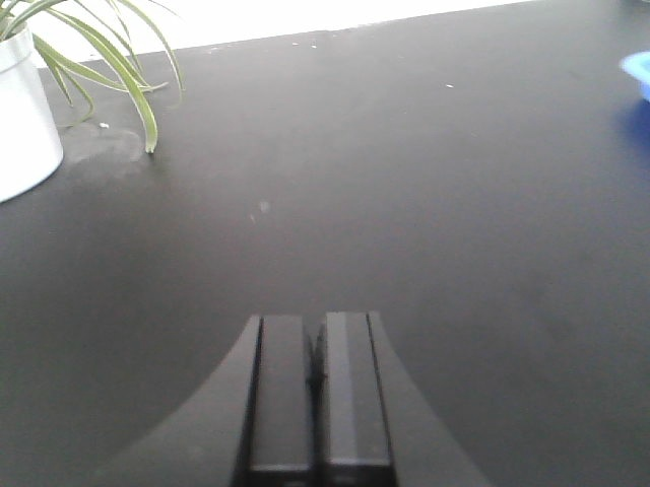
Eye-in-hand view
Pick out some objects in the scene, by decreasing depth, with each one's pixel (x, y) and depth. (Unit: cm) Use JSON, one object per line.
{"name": "white plant pot", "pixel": [31, 150], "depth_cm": 46.8}
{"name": "blue plastic container", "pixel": [637, 65], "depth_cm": 44.8}

